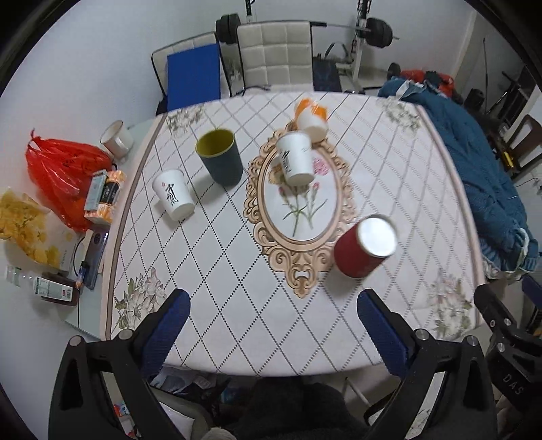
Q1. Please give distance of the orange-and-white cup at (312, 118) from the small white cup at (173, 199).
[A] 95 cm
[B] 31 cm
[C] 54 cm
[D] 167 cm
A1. B

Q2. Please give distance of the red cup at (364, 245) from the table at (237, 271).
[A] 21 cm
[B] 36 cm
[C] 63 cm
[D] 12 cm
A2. A

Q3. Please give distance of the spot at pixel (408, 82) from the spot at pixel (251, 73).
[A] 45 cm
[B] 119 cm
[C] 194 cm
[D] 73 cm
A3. B

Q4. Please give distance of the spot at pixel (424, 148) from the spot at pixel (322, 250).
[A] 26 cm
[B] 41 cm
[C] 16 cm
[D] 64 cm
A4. B

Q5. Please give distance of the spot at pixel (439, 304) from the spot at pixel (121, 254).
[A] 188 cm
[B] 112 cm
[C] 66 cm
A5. C

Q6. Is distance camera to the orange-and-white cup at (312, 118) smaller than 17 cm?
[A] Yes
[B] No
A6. B

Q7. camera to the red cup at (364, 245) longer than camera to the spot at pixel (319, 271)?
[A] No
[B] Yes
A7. A

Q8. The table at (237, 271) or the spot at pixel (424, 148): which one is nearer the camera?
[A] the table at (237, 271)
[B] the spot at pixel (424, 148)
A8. A

